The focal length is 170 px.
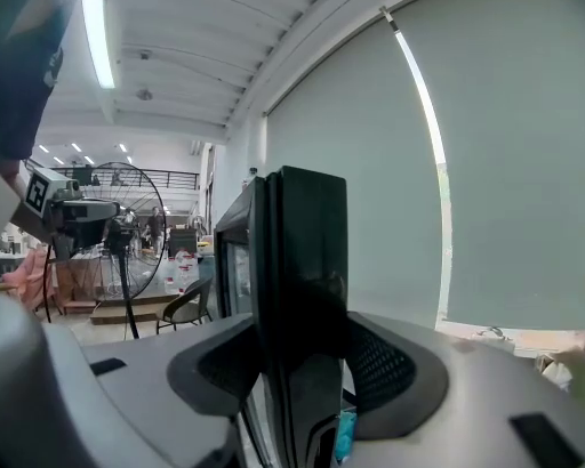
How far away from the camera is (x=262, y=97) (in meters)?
1.78

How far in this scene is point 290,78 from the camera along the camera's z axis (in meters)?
1.41

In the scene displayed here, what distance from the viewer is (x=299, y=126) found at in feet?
4.70

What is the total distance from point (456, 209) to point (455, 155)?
0.24m

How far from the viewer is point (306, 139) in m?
1.36

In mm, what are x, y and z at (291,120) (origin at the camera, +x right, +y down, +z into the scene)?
(-21, -1134, 1543)

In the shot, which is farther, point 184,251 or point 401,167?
point 184,251

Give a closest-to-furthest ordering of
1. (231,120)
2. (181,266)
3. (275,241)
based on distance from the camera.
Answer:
(275,241) < (181,266) < (231,120)

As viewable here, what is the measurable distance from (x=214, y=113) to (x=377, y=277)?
3126 mm

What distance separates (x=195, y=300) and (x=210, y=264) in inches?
19.78

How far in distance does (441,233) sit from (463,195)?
190 millimetres

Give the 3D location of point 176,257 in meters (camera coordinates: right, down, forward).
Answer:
(-1.785, 0.361, 2.414)

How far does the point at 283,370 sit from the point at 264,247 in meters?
0.08

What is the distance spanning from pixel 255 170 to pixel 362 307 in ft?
3.16

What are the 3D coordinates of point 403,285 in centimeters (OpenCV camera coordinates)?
(56.2, 26.9, 75.9)

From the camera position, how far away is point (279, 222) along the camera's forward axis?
89 mm

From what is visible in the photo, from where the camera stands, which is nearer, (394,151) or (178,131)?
(394,151)

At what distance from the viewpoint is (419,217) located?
68.9 centimetres

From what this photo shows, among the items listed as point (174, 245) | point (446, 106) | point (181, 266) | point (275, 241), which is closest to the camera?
point (275, 241)

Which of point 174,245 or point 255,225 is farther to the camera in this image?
point 174,245

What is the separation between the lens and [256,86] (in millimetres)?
1660

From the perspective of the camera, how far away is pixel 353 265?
1028 mm

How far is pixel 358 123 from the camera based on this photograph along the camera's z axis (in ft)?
3.07
